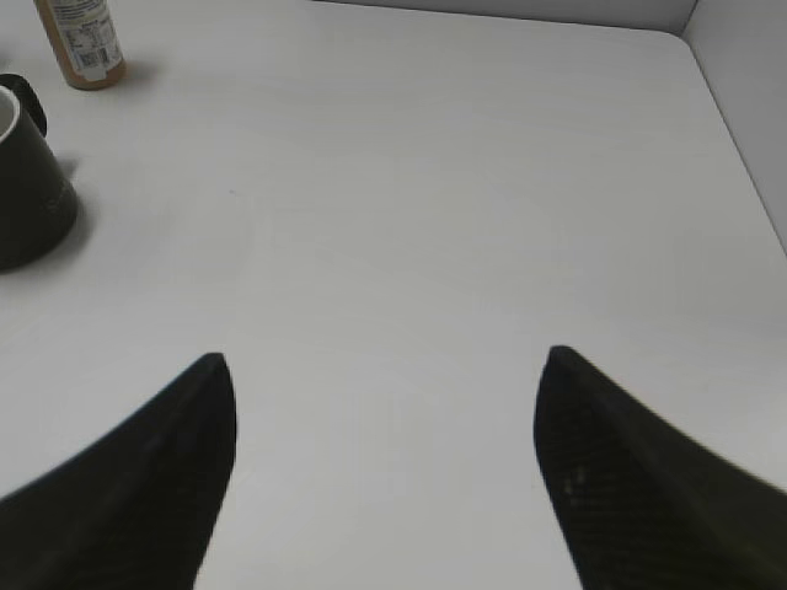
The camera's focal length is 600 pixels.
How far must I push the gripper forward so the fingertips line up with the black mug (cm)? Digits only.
26.5
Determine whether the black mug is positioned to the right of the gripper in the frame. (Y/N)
N
